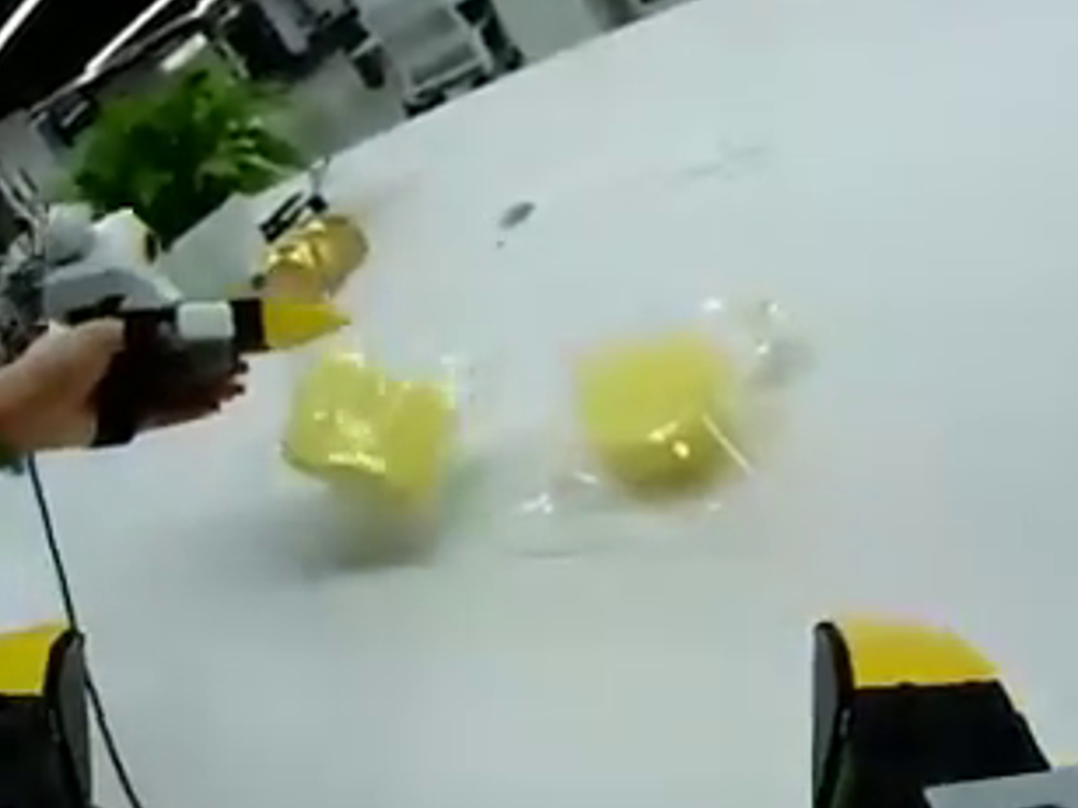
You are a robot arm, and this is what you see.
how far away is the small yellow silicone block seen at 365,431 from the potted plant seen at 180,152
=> 594 millimetres
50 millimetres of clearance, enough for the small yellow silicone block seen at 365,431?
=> no
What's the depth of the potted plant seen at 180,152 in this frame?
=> 878 millimetres
